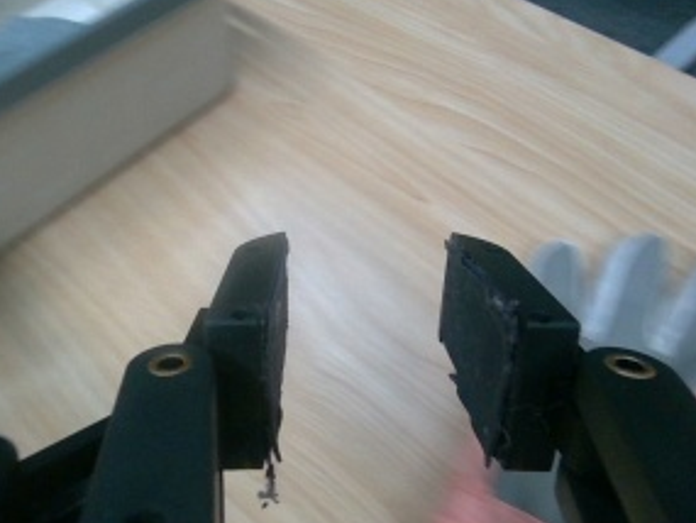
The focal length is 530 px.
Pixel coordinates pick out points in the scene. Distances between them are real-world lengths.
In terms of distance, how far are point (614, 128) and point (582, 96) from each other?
1.14 inches

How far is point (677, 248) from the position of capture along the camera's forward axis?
27.1cm

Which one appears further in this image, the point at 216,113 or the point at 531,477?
the point at 216,113

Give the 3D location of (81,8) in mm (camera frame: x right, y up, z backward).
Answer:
(-191, 181, -364)

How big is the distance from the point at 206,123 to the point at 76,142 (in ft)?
0.262

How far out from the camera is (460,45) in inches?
13.83

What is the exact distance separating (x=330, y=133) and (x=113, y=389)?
180 mm

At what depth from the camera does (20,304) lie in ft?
0.804

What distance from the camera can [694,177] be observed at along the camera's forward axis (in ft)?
0.968

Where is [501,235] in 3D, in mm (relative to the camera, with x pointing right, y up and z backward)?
(77, 13, -272)

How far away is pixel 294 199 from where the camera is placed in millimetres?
282

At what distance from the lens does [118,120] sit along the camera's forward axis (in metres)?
0.265

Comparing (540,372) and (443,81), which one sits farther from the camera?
(443,81)

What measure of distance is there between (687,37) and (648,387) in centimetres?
151.3

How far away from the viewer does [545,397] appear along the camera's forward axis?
7.8cm

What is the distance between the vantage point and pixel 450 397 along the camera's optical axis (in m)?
0.228

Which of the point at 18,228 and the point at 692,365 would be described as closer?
the point at 692,365
